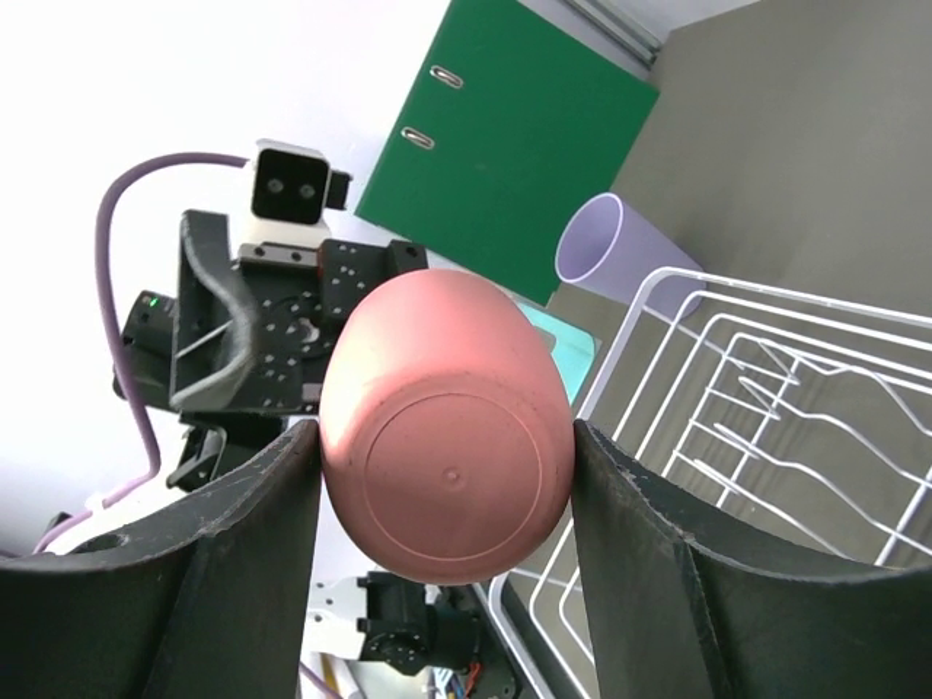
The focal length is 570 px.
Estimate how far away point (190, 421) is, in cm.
36.4
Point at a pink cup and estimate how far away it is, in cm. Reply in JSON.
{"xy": [447, 421], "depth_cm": 11.8}
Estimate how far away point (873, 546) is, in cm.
34.6
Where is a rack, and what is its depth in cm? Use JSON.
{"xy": [778, 401], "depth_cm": 40.9}
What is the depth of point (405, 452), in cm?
11.8
